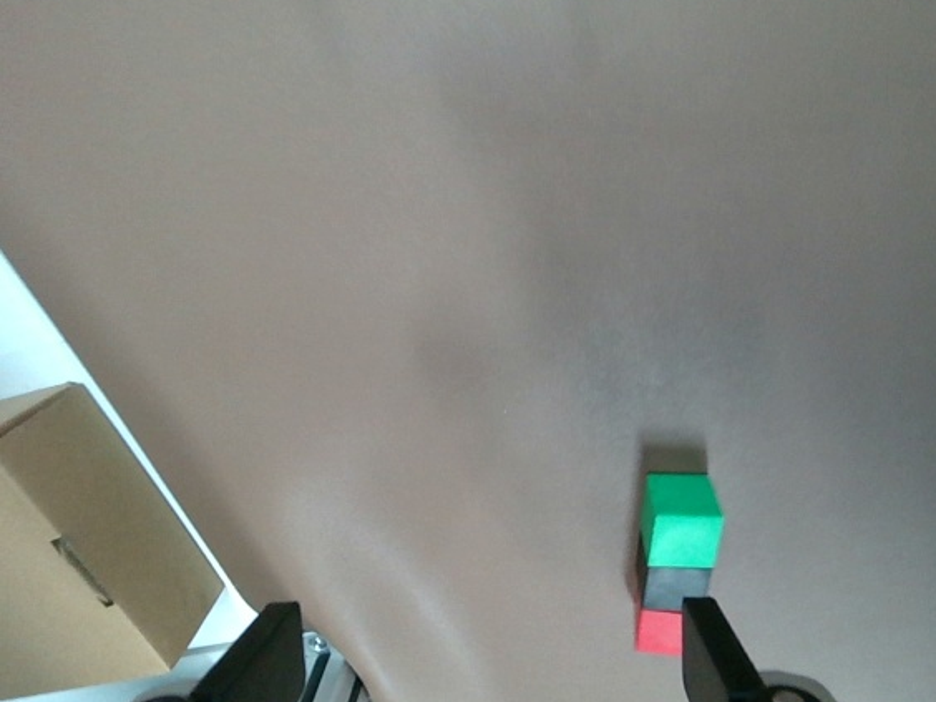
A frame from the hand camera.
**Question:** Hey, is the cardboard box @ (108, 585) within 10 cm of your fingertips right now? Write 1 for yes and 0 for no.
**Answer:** 0

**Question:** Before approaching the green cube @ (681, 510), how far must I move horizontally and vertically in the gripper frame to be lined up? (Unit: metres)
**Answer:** It's 0.086 m right and 0.027 m down.

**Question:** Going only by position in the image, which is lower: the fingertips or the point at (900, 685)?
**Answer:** The point at (900, 685) is lower in the image.

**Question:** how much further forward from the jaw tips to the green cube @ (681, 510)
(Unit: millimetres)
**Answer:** I'd say 159 mm.

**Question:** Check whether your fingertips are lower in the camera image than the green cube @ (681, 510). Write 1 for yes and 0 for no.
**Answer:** 1.

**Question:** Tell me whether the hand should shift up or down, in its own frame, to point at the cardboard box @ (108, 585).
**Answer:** You'd move down.

